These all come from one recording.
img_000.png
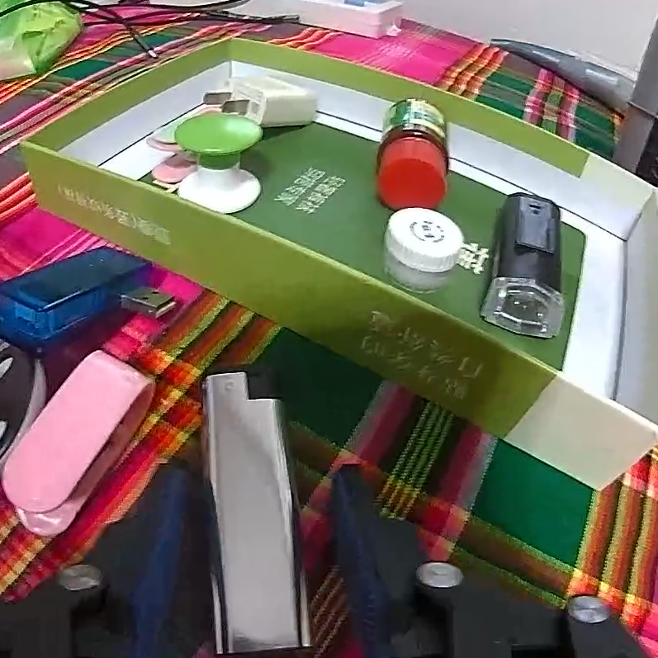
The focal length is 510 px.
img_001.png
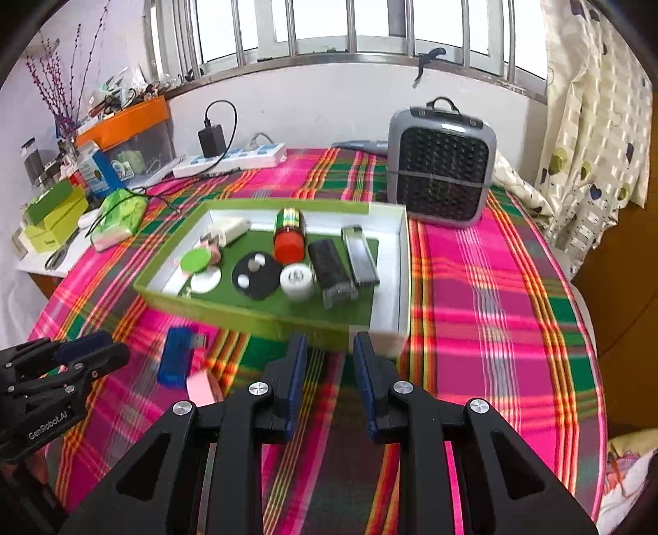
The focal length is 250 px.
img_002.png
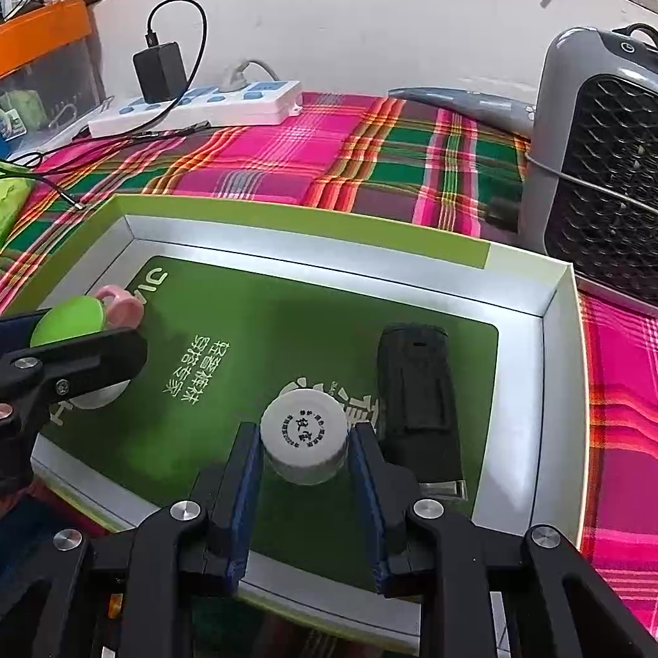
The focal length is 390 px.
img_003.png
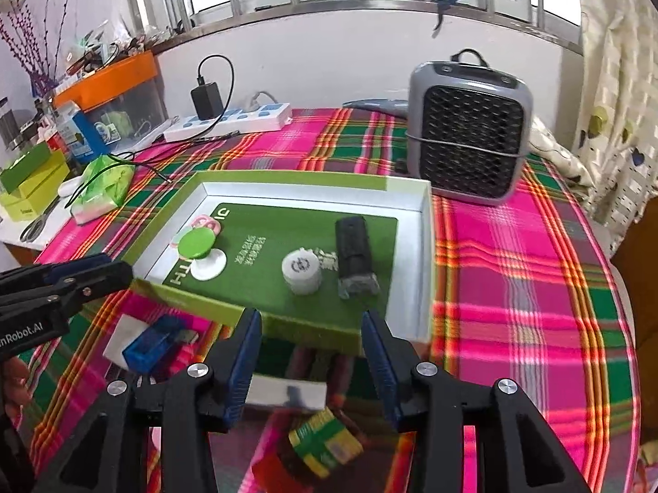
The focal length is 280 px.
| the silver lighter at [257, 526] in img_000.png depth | 11.2cm. |
